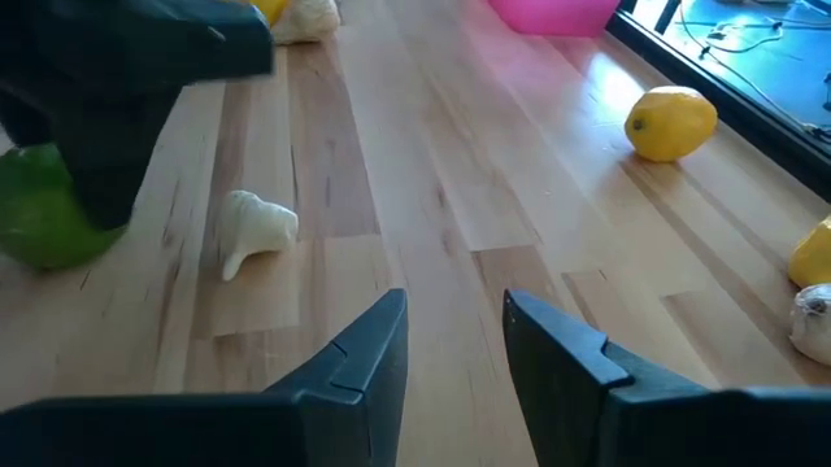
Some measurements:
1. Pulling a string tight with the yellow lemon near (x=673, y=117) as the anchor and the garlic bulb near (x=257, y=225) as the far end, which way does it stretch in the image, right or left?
Left.
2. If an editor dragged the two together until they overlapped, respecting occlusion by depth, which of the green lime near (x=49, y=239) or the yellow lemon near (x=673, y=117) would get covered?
The yellow lemon.
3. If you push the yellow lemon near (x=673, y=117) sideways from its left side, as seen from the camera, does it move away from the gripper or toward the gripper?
Away from the gripper.
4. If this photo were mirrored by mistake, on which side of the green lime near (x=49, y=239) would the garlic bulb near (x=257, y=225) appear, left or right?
Left.
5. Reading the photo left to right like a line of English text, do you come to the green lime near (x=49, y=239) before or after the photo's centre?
Before.
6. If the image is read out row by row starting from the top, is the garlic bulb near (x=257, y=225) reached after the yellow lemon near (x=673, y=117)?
Yes.
